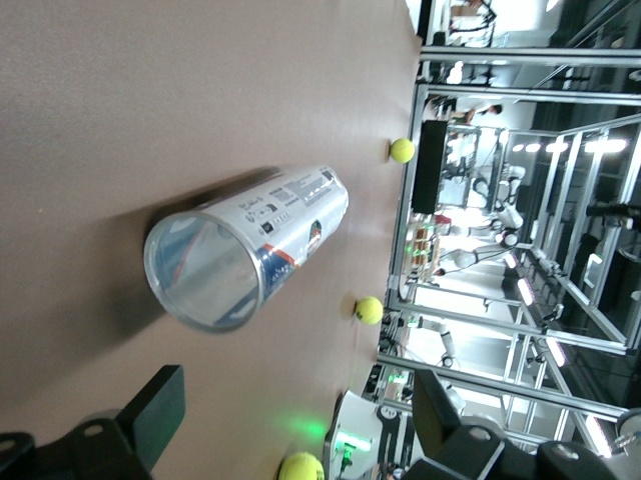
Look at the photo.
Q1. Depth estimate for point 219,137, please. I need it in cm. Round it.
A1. 29 centimetres

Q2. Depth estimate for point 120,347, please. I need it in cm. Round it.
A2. 22 centimetres

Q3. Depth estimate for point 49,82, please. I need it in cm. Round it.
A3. 16 centimetres

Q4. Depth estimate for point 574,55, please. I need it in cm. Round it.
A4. 114 centimetres

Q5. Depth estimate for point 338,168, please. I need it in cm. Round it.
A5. 61 centimetres

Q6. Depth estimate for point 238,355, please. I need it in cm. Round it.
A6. 37 centimetres

